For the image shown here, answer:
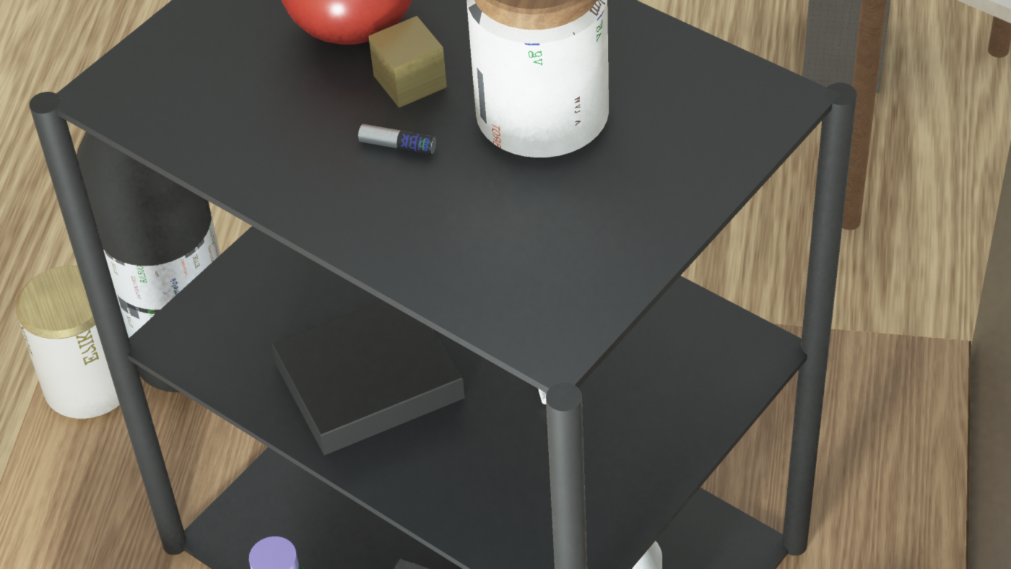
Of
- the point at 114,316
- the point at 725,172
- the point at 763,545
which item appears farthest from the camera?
the point at 763,545

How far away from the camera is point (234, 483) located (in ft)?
5.357

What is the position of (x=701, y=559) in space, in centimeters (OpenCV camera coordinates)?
(14.6, 20.5, 156.7)

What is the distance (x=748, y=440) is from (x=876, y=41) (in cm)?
87.6

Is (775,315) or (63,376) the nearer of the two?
(63,376)

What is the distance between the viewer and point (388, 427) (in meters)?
1.368

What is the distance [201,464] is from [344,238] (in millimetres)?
534

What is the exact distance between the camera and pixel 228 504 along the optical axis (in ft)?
5.315

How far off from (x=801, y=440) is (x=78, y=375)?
567 millimetres

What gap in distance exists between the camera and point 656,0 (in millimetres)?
2924

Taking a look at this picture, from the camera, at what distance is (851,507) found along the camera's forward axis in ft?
5.243

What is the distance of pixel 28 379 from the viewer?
2.534 metres

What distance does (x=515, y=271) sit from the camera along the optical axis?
1.146 m

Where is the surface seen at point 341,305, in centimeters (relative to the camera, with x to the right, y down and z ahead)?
(-11.2, 1.5, 144.1)

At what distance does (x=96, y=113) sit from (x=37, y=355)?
1.439 feet

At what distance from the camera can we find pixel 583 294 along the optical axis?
1.133 meters
